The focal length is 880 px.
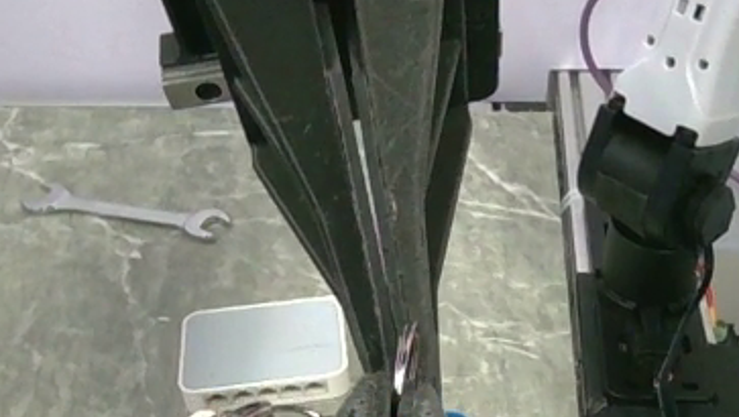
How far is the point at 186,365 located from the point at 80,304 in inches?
4.90

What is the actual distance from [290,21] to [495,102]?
69.9cm

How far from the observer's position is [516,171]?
0.719 metres

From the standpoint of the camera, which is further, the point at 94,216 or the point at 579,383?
the point at 94,216

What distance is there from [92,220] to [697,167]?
45.5cm

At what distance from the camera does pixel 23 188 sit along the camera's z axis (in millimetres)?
738

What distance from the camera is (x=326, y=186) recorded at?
15.5 cm

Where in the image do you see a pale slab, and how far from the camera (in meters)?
(263,350), 0.554 meters

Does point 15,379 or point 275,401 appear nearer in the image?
point 275,401

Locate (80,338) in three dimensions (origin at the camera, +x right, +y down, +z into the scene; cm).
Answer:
(-19.4, 8.9, 60.4)

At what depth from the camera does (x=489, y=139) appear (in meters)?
0.754

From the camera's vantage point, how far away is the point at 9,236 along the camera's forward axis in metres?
0.690

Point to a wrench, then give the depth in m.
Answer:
(125, 214), 0.701 m

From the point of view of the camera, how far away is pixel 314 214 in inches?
6.32

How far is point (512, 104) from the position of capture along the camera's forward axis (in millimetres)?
833

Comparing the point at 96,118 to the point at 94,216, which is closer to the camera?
the point at 94,216

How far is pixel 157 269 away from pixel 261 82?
52.2cm

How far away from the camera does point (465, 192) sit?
70.1 cm

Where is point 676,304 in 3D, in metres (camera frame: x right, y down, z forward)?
(0.201, 0.062, 0.556)
